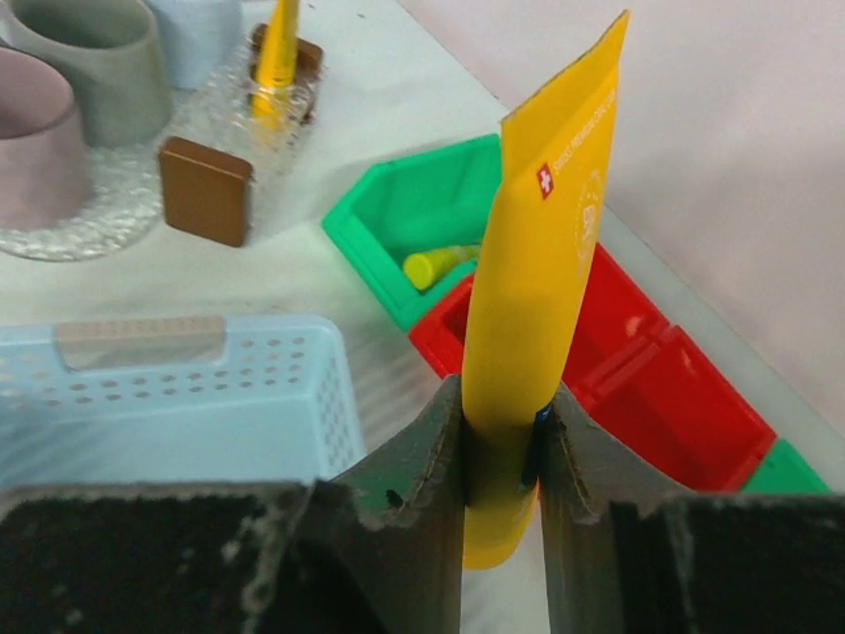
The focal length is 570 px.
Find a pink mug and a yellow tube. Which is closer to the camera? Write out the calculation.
Pink mug: at (15, 178), depth: about 35.0 cm
Yellow tube: at (543, 225), depth: about 8.2 cm
Comparison: 8.2 < 35.0
Closer: yellow tube
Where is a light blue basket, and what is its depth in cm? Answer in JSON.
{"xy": [201, 399], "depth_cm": 36.5}
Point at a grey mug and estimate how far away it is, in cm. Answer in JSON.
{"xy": [93, 36], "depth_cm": 45.9}
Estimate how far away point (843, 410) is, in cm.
60.8
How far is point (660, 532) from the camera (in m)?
0.033
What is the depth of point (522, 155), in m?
0.076
